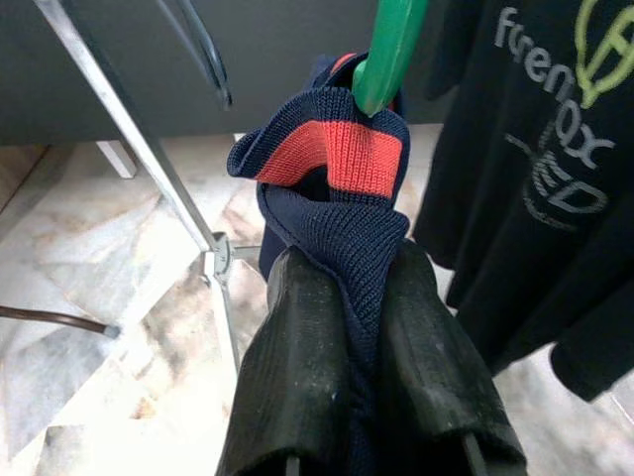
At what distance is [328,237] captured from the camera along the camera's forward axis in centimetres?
7.0

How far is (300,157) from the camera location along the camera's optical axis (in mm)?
85

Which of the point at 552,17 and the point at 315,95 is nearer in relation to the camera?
the point at 315,95

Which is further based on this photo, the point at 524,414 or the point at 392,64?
the point at 524,414

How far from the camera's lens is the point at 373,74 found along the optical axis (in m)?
0.066

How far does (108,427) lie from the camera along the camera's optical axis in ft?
2.527

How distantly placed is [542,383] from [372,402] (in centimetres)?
80.8

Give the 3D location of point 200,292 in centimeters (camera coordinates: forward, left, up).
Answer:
(92.6, 27.9, -12.6)

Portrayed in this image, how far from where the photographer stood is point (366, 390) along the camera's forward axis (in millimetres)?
63

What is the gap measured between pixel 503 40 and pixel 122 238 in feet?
3.235

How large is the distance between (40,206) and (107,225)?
0.840 ft

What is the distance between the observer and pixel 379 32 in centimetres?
6.0

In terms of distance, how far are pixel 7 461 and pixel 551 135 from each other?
1.034 meters

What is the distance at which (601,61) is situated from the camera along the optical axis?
296 millimetres

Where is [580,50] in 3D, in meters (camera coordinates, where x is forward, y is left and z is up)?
(0.306, -0.198, 0.144)

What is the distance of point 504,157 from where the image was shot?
43.1 centimetres

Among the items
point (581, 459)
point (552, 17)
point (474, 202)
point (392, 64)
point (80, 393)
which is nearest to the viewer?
point (392, 64)

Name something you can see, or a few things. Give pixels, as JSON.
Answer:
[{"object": "hanger", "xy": [388, 55]}]
